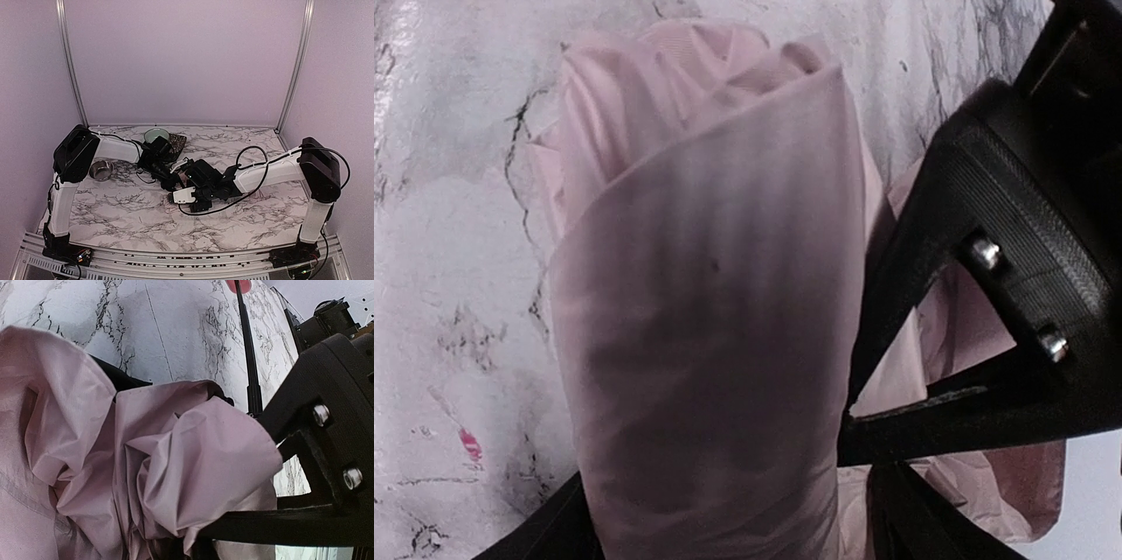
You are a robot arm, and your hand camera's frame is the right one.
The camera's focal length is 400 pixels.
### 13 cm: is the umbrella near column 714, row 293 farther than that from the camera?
No

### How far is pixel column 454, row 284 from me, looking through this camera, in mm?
Estimated at 72 mm.

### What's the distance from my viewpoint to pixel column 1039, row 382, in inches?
Approximately 3 in.

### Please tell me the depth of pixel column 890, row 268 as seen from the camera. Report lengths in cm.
About 8 cm from the camera.

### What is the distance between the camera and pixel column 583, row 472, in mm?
About 76 mm from the camera.

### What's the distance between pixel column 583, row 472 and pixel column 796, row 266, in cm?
Around 6 cm.

